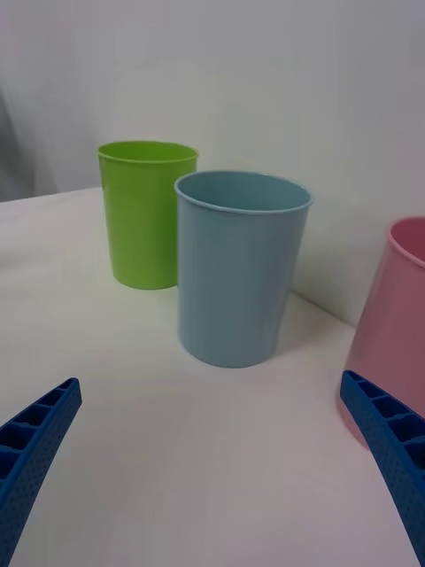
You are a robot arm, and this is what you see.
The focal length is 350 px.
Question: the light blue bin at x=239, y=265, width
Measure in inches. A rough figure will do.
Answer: 6 inches.

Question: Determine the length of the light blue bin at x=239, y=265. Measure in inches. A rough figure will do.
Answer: 11 inches.

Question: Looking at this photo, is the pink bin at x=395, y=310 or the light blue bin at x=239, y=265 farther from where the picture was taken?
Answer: The light blue bin.

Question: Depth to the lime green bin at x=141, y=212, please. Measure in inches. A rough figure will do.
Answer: 21 inches.

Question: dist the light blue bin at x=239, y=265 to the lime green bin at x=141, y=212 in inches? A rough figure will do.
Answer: 9 inches.

